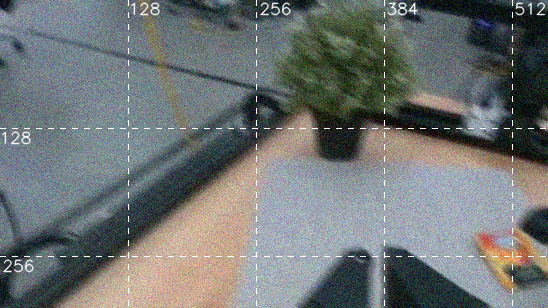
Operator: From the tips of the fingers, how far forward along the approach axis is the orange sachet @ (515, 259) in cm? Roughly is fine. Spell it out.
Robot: thirty-one centimetres
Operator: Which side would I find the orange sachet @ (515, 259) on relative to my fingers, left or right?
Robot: right
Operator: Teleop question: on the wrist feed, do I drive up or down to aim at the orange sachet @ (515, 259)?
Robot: down
